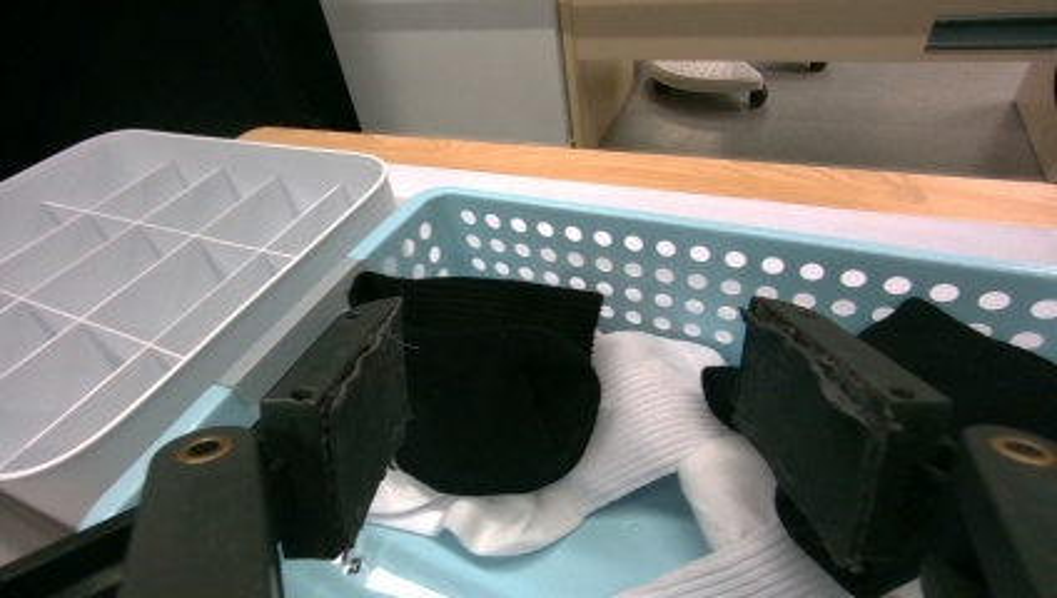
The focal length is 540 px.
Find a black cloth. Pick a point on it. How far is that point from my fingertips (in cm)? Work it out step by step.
Where the fingertips would meet: pixel (569, 340), depth ≈ 11.2 cm
Black cloth: pixel (504, 392), depth ≈ 19.6 cm
Ahead = object depth - fingertip depth = 19.6 - 11.2 = 8.4 cm
Right of the fingertips ≈ -1.7 cm
Down from the fingertips ≈ 2.5 cm
Straight-line distance = √(ahead² + right² + down²) = √(8.4² + (-1.7)² + 2.5²) = 8.9 cm
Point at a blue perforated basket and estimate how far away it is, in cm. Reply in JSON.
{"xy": [676, 270], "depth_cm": 24.7}
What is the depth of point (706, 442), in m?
0.21
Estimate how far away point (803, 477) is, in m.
0.08
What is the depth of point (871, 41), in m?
1.13
